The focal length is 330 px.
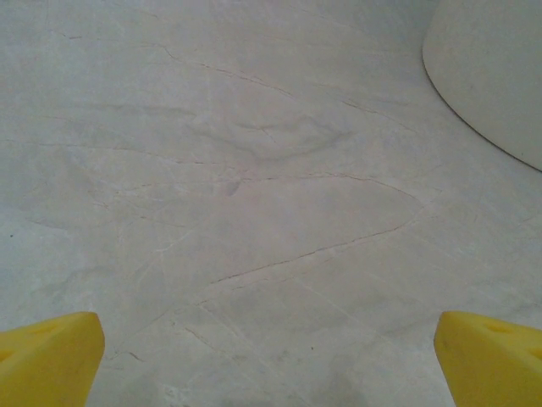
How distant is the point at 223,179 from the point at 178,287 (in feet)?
0.202

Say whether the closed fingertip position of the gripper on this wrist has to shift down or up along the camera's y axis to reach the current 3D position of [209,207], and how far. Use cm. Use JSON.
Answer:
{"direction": "up", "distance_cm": 3.4}

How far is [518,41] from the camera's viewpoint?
174 mm

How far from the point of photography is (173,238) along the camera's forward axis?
155mm

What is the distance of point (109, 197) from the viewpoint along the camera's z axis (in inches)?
6.46

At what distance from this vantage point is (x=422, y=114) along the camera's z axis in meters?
0.222

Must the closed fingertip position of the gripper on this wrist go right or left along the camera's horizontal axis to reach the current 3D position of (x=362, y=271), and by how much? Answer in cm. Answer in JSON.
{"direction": "right", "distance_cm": 4.3}

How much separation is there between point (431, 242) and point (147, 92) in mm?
187

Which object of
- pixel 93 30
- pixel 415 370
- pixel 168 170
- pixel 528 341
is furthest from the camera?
pixel 93 30

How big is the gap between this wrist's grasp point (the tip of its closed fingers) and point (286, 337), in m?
0.046

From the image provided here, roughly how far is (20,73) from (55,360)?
21.3cm

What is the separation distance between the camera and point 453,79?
0.713 feet

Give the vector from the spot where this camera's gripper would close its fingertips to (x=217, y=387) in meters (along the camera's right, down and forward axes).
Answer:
(-0.019, 0.032, 0.029)

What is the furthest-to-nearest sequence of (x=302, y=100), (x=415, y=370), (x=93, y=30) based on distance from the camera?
(x=93, y=30), (x=302, y=100), (x=415, y=370)

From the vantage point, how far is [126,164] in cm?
17.7

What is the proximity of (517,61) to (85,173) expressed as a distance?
9.34 inches

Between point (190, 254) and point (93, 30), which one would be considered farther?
point (93, 30)

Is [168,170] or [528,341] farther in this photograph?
[168,170]

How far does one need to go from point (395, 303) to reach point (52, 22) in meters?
0.300

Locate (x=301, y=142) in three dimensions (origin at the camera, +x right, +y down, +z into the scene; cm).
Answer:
(2.1, -3.7, 19.7)

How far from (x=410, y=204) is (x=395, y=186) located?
13mm

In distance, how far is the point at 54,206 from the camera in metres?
0.159

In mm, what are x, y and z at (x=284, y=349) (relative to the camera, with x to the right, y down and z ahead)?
(7, 57, 131)

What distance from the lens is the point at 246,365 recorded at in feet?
0.417

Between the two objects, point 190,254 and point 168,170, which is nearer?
point 190,254

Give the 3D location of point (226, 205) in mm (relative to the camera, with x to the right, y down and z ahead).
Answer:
(-20, 1, 167)

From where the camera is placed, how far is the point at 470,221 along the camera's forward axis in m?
0.174
